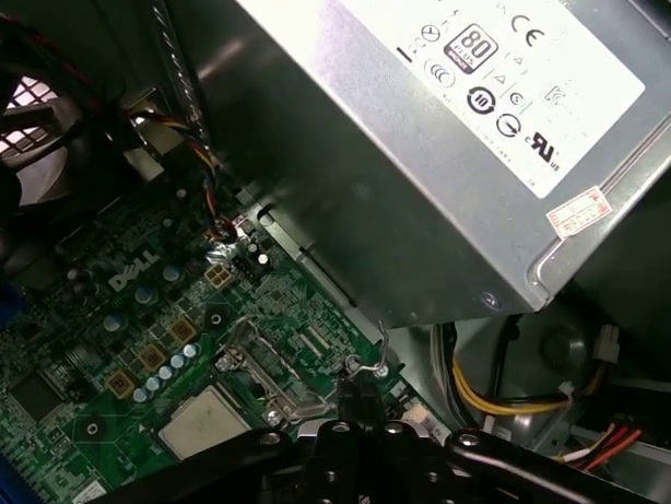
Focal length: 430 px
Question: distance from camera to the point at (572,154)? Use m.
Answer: 0.098 meters

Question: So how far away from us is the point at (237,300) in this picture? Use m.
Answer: 0.221 meters

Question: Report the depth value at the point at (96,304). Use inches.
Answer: 8.4 inches

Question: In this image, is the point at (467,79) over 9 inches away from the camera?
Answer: No

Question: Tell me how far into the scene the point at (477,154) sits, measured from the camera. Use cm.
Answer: 9.5 centimeters

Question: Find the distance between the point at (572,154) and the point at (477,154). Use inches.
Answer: 0.9 inches

